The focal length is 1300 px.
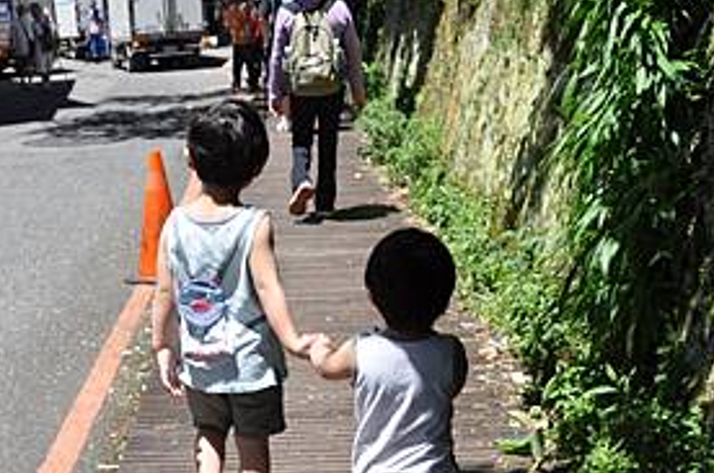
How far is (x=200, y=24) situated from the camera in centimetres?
3381

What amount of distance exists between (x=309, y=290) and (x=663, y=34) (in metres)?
3.52

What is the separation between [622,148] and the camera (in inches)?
189

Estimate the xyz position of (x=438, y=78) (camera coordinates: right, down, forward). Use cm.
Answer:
(73, -143, 1181)

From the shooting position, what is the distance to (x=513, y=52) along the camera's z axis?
7.94 meters

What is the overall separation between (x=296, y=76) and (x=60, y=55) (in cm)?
3529

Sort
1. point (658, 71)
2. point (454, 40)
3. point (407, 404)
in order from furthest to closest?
1. point (454, 40)
2. point (658, 71)
3. point (407, 404)

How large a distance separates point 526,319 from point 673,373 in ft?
4.69

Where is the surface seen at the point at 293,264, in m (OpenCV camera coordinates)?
(-0.42, 0.19, 8.62)

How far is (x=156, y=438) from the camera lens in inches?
216

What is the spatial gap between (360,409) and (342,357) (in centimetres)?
15

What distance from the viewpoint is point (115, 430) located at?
5.85 m

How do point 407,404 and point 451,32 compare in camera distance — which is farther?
point 451,32

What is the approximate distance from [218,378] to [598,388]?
4.81 ft

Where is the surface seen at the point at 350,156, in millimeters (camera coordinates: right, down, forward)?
(-73, -855, 13882)

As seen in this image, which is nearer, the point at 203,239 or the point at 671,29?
the point at 203,239

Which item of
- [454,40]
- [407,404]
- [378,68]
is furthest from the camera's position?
[378,68]

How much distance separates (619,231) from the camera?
4738 mm

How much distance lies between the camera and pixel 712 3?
16.3ft

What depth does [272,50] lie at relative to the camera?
9.54 m

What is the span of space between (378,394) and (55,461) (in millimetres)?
2424

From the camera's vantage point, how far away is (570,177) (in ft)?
18.2

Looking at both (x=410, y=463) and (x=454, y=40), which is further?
(x=454, y=40)
